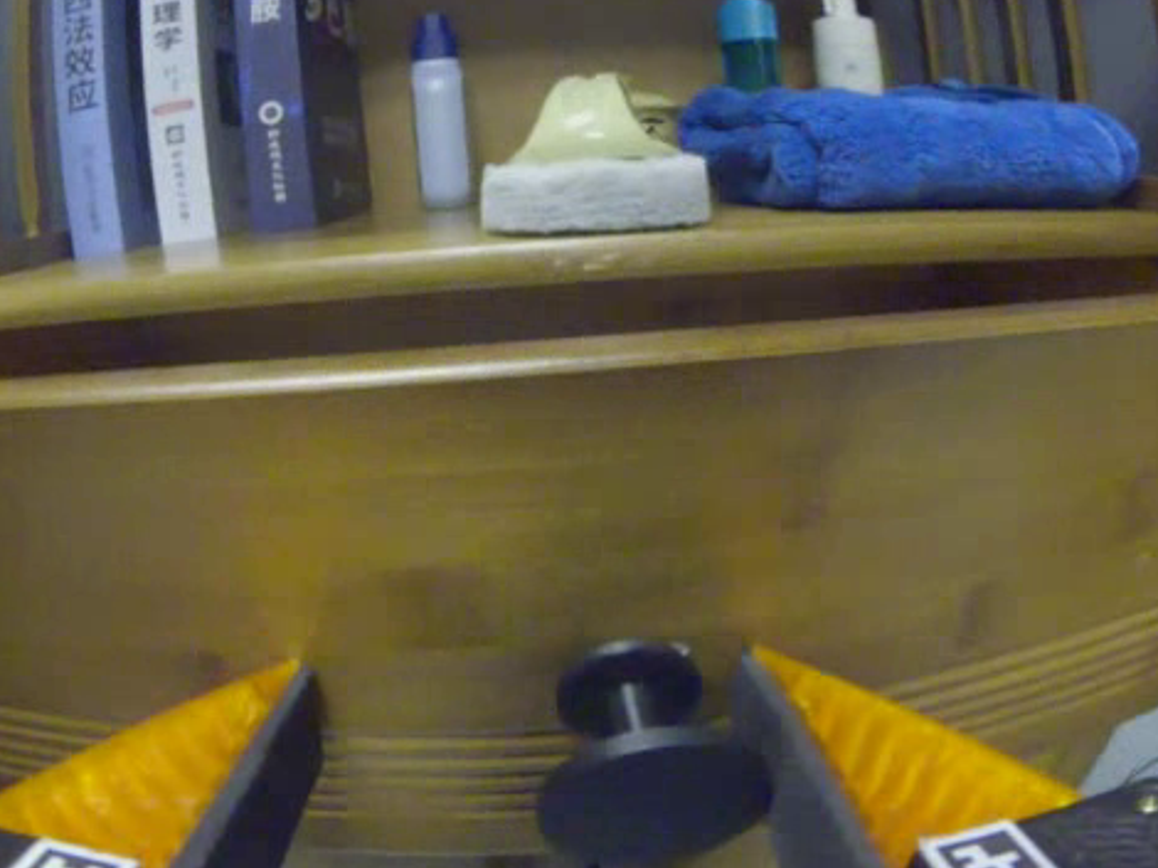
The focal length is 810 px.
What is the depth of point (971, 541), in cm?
14.9
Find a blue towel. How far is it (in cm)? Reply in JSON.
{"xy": [937, 146], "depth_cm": 26.2}
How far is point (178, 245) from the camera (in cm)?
38.9
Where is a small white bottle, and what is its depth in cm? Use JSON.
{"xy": [434, 60], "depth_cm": 45.1}
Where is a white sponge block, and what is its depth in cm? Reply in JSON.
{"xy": [543, 196], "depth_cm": 23.8}
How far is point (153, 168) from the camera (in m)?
0.396
